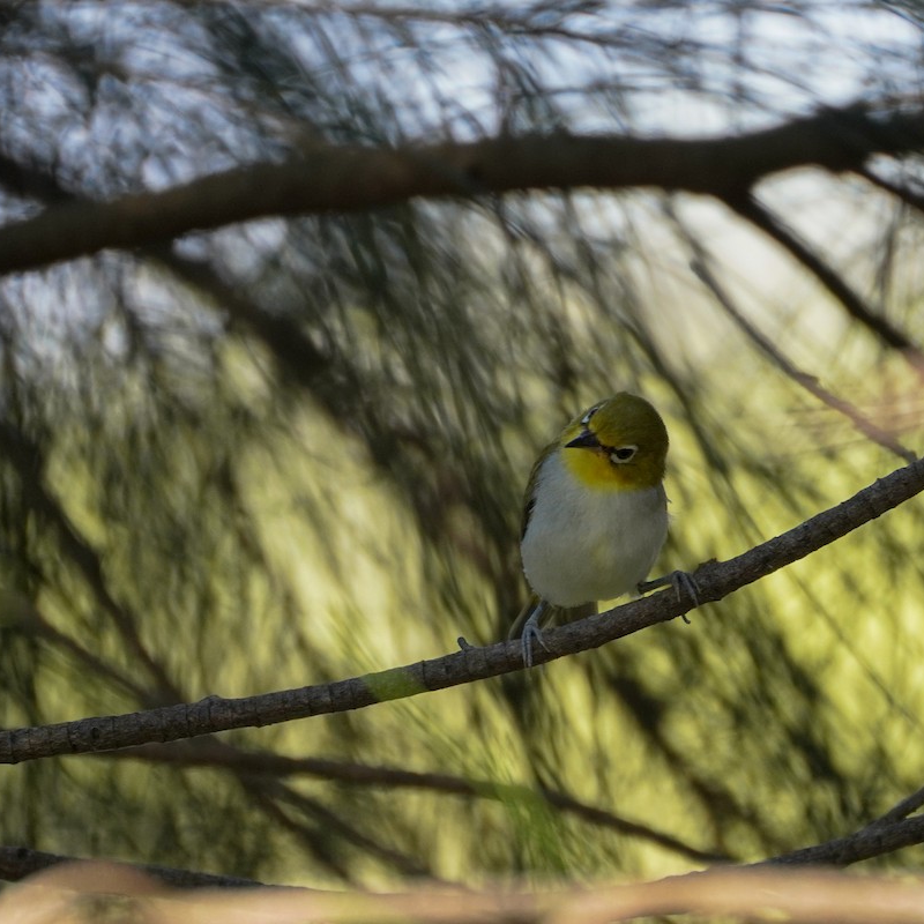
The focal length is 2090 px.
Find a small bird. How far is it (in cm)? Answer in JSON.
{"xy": [596, 514], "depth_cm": 58.2}
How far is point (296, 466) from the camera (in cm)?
54.6
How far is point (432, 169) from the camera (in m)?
0.521
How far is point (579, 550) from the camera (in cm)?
58.8
